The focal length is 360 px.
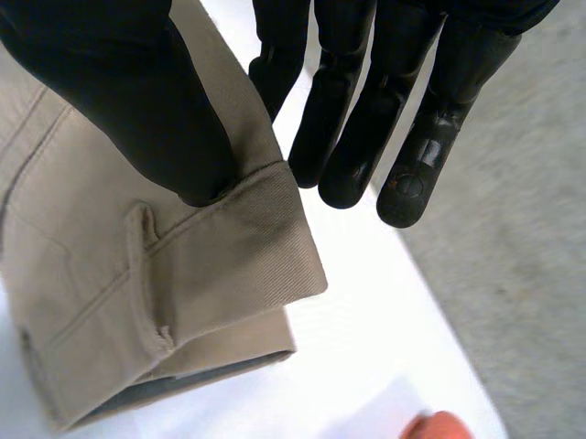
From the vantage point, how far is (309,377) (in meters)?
0.352

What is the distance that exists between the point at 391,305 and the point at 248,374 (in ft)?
0.947

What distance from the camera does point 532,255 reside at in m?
0.555

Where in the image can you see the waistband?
(230,247)

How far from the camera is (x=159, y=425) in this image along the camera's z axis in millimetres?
242

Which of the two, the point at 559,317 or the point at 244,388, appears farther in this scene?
the point at 559,317

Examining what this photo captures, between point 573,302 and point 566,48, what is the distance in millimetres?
366

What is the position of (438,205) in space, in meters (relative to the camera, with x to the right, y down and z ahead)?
(0.258, -0.020, 0.627)

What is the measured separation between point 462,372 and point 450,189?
307mm

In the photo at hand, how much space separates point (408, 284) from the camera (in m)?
0.604

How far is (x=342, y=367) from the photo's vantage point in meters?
0.391

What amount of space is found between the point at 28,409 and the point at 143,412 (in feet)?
0.216

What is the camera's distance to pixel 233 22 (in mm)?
599

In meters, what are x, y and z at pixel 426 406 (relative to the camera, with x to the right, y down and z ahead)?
(0.178, 0.248, 0.467)

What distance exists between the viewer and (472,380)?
61.0 centimetres

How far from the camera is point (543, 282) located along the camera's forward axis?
0.552m

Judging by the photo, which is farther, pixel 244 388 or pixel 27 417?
pixel 244 388

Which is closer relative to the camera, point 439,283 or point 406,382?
point 406,382
